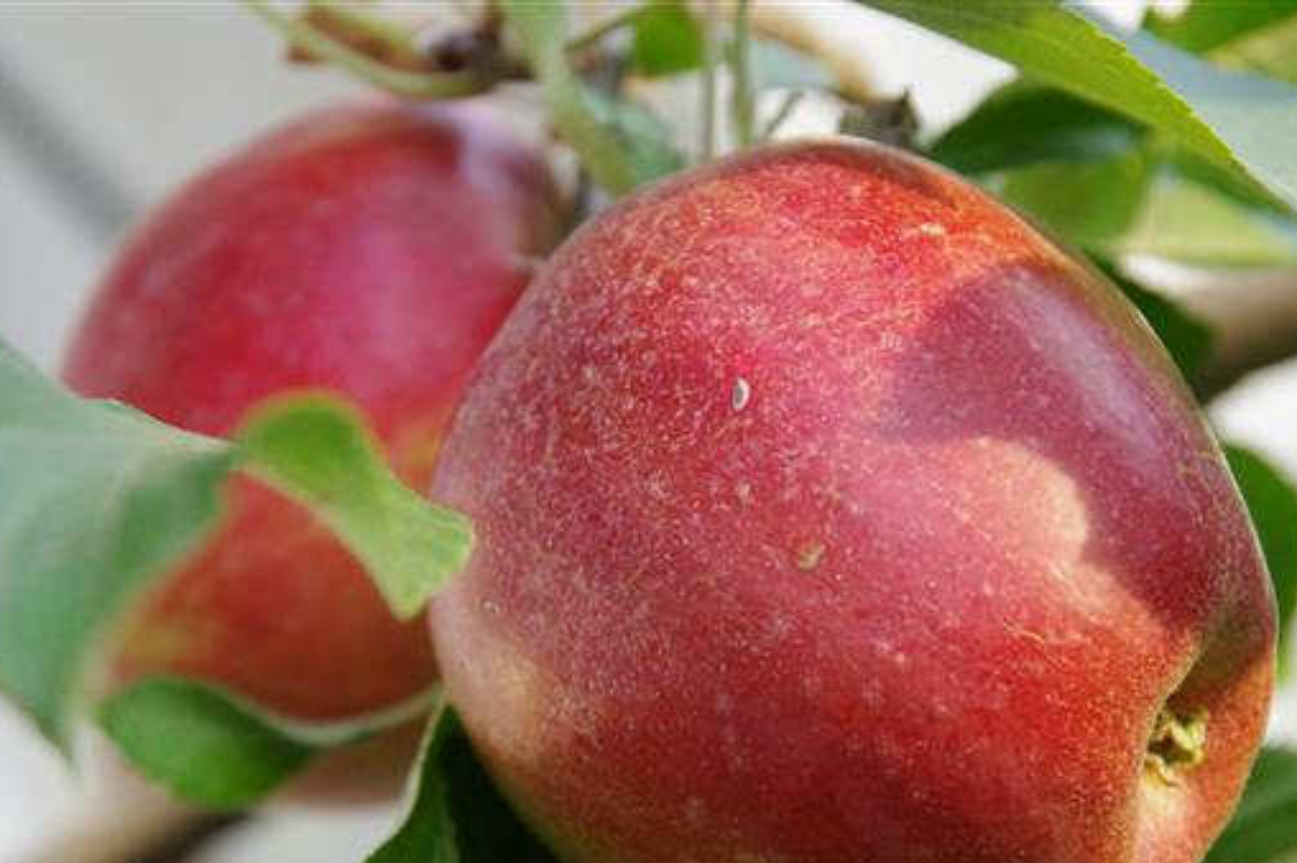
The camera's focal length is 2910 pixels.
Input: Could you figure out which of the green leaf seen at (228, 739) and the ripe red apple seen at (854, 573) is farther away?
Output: green leaf
